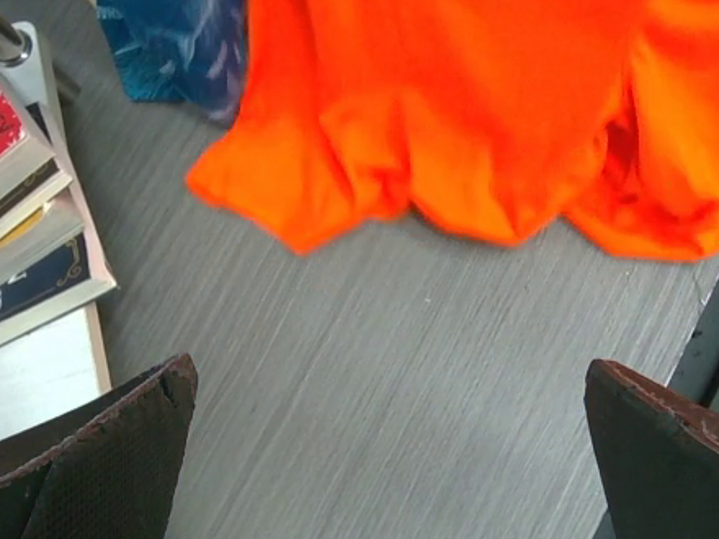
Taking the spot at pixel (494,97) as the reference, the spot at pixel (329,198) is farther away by 7.0 cm.
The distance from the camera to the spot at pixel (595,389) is 13.9 cm.
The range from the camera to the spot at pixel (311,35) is 43.6 cm.
